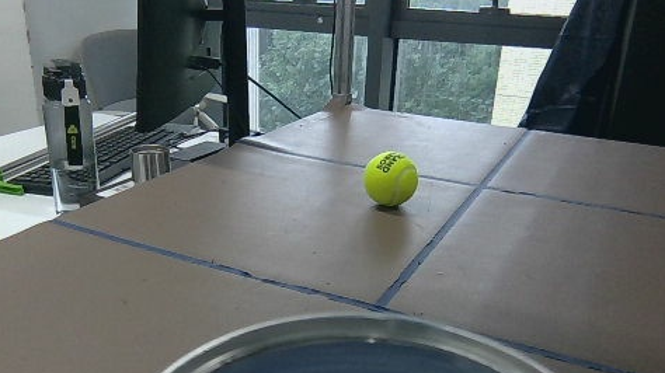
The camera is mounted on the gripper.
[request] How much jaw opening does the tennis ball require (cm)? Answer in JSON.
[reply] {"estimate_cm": 6.4}
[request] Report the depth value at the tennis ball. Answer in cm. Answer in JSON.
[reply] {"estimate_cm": 78.0}
